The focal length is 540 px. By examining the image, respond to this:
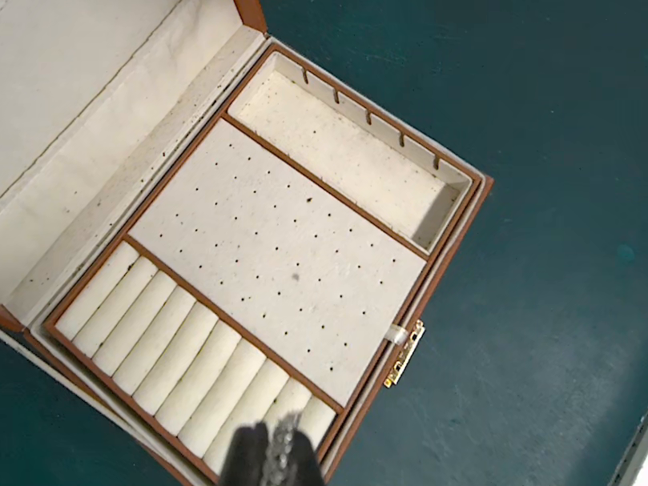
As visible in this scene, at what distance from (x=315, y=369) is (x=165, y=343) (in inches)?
3.15

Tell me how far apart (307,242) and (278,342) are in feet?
0.18

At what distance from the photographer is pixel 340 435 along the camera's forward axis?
28.4 centimetres

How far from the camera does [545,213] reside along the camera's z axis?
0.40 metres

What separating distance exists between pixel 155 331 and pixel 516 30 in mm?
355

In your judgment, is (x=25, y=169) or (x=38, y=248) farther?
(x=38, y=248)

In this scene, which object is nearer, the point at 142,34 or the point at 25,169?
the point at 25,169

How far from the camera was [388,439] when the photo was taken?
35.1 centimetres

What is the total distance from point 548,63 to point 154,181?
32.1 cm

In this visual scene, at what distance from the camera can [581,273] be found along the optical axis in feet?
1.28

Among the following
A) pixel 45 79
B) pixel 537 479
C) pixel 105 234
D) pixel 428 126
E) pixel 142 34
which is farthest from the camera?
pixel 428 126

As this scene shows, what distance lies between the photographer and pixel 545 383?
0.37 m

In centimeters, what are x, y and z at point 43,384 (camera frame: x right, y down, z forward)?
(-17.5, 8.0, 33.4)

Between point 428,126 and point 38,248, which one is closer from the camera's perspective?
point 38,248

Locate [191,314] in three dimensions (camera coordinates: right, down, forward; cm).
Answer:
(-7.3, 3.4, 29.4)

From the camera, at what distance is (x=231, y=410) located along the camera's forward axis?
0.29m

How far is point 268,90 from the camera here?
0.35 meters

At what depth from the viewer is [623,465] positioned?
0.36m

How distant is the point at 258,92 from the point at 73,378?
0.629 feet

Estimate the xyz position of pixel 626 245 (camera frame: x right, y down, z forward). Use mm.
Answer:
(207, -2, 400)

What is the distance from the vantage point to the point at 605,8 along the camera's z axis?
0.45m

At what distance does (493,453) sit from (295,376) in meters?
0.14

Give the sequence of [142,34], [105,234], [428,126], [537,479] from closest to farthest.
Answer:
[142,34] → [105,234] → [537,479] → [428,126]
